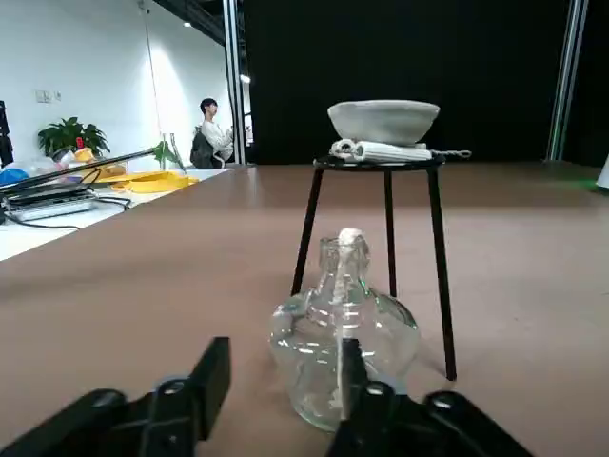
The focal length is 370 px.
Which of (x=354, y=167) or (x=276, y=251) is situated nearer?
(x=354, y=167)

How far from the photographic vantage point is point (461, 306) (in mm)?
306

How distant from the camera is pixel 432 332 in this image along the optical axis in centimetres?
26.8

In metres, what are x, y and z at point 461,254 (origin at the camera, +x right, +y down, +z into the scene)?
(0.177, 0.024, 0.421)

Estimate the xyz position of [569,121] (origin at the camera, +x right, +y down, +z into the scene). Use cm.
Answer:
(91.0, -38.9, 126.5)

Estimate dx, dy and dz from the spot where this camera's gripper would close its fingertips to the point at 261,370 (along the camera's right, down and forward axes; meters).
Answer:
(-0.020, 0.036, 0.076)

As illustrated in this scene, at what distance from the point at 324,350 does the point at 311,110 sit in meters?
1.287

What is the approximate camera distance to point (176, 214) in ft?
2.174

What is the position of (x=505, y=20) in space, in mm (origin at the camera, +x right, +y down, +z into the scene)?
(651, -696, 1194)

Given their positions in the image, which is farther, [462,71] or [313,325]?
[462,71]

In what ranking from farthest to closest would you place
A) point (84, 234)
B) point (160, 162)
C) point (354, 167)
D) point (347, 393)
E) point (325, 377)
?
point (160, 162) > point (84, 234) > point (354, 167) > point (325, 377) > point (347, 393)

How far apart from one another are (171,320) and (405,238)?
1.025ft

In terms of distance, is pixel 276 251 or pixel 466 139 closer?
pixel 276 251

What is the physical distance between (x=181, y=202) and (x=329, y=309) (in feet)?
2.180

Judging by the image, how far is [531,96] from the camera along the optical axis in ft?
4.121

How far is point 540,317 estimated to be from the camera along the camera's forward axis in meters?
0.284

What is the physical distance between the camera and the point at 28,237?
54.9 centimetres

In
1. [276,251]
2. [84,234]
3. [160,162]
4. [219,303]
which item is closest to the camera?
[219,303]

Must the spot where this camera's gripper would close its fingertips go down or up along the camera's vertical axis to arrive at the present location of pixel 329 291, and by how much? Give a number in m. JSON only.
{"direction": "up", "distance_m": 0.023}

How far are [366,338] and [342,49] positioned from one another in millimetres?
1307

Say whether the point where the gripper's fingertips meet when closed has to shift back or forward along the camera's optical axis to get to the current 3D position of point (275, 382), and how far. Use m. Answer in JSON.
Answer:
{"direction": "forward", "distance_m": 0.065}

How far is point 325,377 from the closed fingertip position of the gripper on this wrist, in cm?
2.4

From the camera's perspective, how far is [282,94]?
1.348 m

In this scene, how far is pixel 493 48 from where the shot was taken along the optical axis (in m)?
1.220

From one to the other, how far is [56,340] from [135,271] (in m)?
0.134

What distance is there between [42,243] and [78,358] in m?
0.354

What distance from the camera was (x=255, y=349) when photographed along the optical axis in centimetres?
25.4
